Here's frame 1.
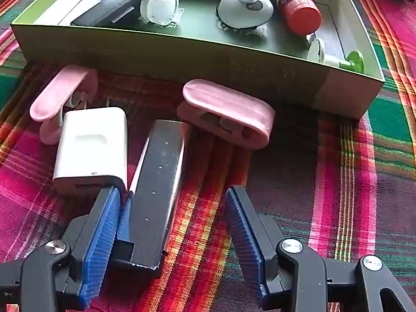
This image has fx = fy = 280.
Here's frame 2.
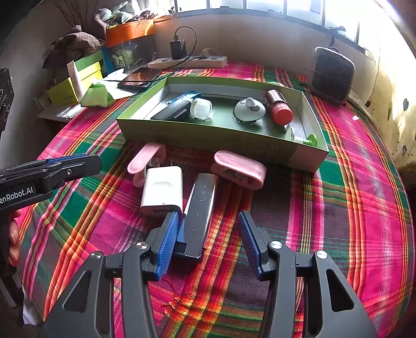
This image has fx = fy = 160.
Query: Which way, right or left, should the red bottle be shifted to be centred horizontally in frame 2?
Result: left
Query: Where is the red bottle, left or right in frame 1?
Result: right
